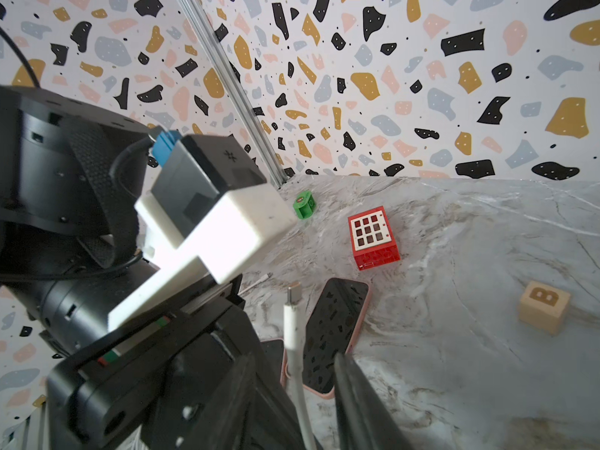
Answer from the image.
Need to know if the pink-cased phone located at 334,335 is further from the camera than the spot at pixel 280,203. Yes.
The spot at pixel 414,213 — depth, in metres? 0.44 metres.
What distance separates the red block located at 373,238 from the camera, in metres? 0.39 metres.
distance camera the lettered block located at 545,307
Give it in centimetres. 24 centimetres.
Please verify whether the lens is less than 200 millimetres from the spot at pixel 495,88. No.
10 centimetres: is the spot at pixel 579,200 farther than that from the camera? Yes.
